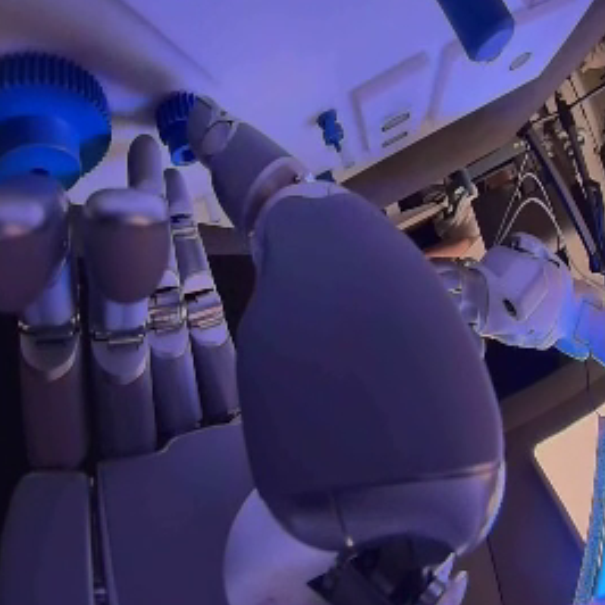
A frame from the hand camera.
Input: depth check: pixel <194, 46> beyond pixel <503, 169>? Reply YES or NO.
Output: NO
Input: quick q: pixel <87, 135> under 6 cm from the cam? Reply YES or NO.
Output: NO
Input: distance camera pixel <35, 139>
Output: 6.5 cm
Input: Taking 300 cm as the threshold, is pixel <508, 164> beyond it from the camera? Reply YES or NO.
Output: NO
Input: Could you estimate how far pixel <378, 14> is from the camera?
Output: 10.1 cm
